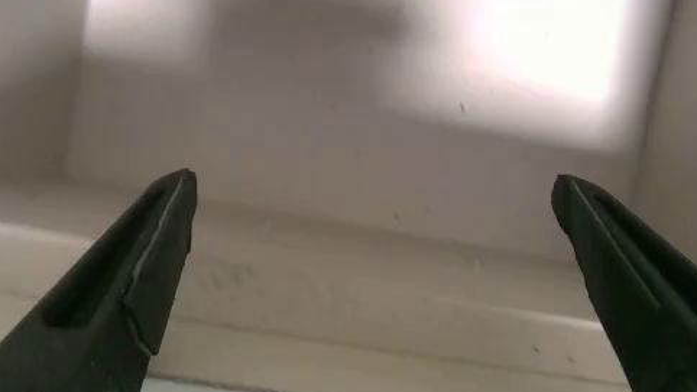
lens-to-point at column 541, row 116 distance: 0.272 metres
lens-to-point at column 608, row 75 distance: 0.268 metres
lens-to-point at column 596, row 256 distance: 0.106 metres
lens-to-point at column 532, row 104 distance: 0.271 metres
lens-to-point at column 174, row 188 distance: 0.113 metres
lens-to-point at column 593, row 149 distance: 0.274 metres
